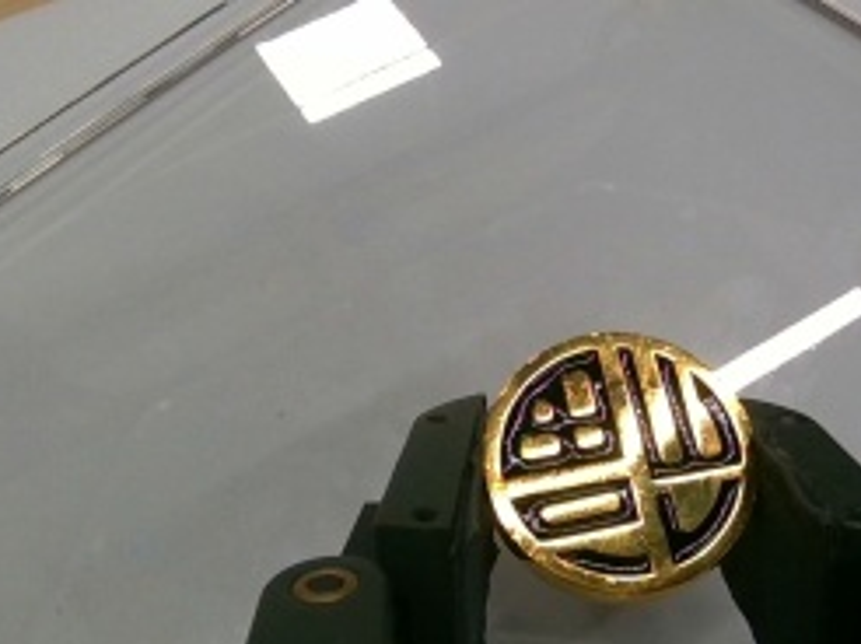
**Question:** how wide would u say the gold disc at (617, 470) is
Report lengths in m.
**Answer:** 0.029 metres

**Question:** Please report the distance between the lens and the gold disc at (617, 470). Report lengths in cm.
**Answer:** 8.0 centimetres

